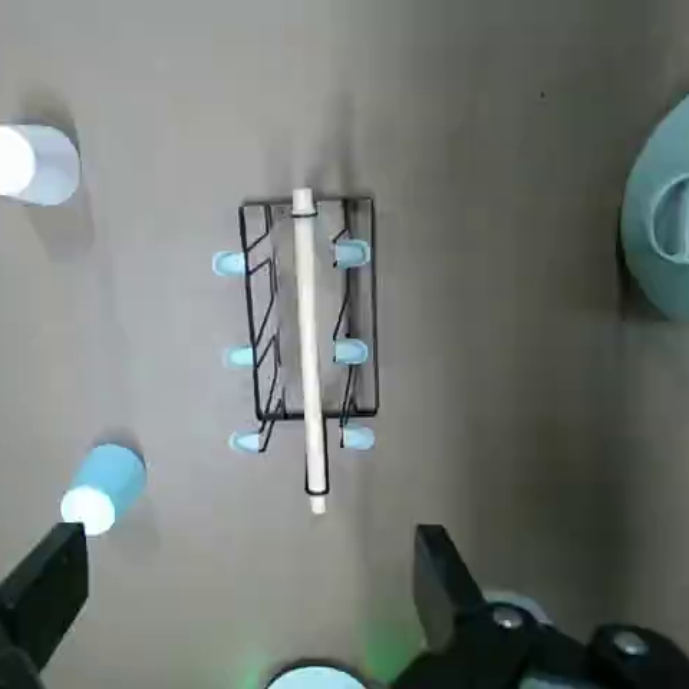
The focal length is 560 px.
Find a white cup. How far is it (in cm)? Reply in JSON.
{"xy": [27, 164], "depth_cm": 47.3}
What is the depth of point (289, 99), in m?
0.528
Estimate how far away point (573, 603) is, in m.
0.658
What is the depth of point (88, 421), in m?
0.623
